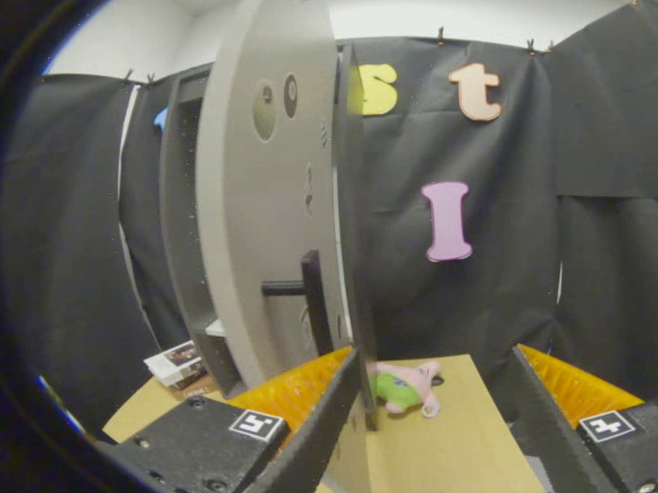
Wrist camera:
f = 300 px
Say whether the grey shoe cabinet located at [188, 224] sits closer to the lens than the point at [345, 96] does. no
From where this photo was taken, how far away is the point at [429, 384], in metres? 0.759 metres
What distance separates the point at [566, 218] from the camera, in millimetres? 838 millimetres
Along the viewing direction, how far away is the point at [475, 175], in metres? 0.954 metres
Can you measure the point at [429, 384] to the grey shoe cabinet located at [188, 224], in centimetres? 79.3 centimetres
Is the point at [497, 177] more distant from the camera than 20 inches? yes
